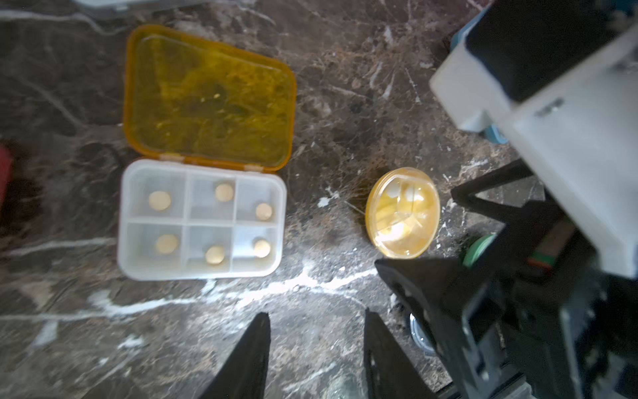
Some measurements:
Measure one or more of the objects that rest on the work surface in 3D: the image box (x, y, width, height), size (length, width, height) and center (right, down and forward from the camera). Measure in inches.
- pill organizer box: [117, 25, 179, 255], [5.6, 4.0, 0.6], [-2.7, -1.0, 5.7] in
- clear plastic container: [117, 160, 169, 120], [3.7, 2.6, 0.6], [-2.8, 0.6, 5.8] in

